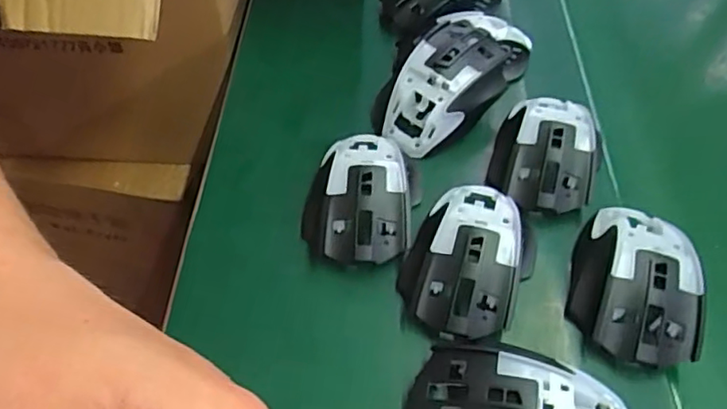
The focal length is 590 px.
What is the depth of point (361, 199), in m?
0.387
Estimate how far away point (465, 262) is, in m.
0.355
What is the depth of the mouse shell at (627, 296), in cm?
35.7
